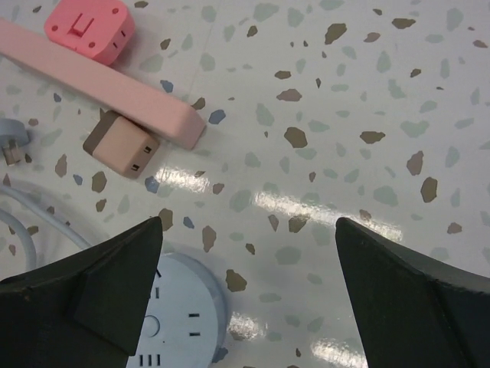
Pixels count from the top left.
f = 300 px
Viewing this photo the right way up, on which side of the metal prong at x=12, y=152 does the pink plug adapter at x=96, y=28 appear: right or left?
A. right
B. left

A.

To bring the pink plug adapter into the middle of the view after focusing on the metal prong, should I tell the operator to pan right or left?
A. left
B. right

B.

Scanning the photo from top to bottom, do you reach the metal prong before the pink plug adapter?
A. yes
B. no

B.

